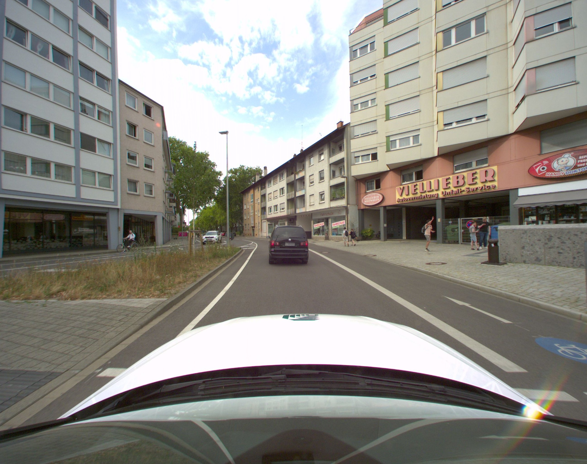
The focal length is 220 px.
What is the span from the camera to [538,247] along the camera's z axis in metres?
7.71

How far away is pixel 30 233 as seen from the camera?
60.1 feet

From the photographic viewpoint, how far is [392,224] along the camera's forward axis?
25858 mm

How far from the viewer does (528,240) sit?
7959 mm

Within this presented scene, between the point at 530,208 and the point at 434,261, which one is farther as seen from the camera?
the point at 530,208

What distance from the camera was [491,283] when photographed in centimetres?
605

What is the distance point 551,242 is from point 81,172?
28146 mm

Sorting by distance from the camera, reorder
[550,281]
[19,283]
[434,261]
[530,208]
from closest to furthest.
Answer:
[19,283]
[550,281]
[434,261]
[530,208]

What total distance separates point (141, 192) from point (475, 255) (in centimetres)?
2782

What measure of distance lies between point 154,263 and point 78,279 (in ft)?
5.44

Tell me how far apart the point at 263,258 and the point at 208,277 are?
4717 mm

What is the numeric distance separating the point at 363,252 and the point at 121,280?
1265 cm

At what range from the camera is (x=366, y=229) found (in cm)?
2483

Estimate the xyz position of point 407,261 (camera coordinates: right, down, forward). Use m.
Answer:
(5.22, 1.45, 10.40)

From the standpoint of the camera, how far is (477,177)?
1507cm

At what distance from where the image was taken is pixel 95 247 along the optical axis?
19039 mm

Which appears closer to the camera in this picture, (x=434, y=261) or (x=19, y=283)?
(x=19, y=283)

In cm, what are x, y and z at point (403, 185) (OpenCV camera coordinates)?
(970, -408, 2010)

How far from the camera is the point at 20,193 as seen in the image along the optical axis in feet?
46.8

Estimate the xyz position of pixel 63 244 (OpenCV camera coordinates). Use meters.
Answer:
(-20.08, 1.20, 18.88)

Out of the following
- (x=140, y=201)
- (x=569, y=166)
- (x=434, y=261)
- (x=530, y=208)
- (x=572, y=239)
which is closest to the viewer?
(x=572, y=239)

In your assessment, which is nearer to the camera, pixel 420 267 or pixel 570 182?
pixel 420 267

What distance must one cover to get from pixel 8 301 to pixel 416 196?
22025 millimetres
